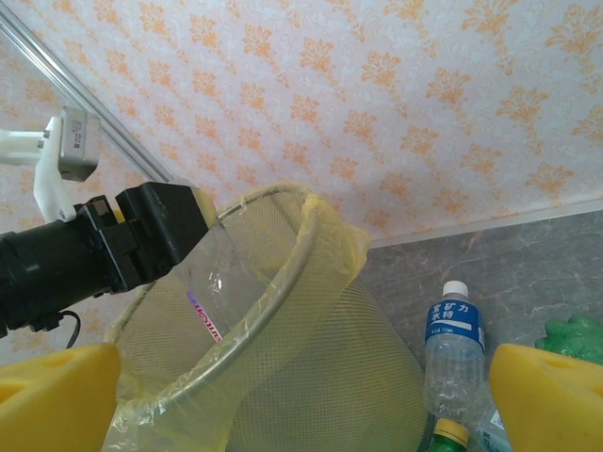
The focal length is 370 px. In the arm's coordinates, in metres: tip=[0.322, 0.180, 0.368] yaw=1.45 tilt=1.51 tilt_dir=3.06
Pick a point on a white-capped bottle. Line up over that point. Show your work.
White-capped bottle: at (452, 344)
Where the gripper would land: below the image
Offset right in the image ~ -0.005 m
Offset up in the image ~ 0.222 m
Image right, in the arm's axes = (cos(yaw), sin(yaw)) = (cos(1.45), sin(1.45)) = (0.121, 0.993)
Image up, in the arm's axes = (-sin(yaw), cos(yaw)) = (-0.993, 0.121)
Move = offset right * image right + offset up * image up = -0.005 * (0.121, 0.993) + 0.222 * (-0.993, 0.121) = (-0.221, 0.022) m
Target = tip + move = (0.322, 0.180) + (-0.221, 0.022) = (0.101, 0.202) m
Distance to move = sqrt((-0.221)**2 + 0.022**2) = 0.222 m
Lined up to begin with (within 0.02 m)? 0.222 >= 0.02, so no
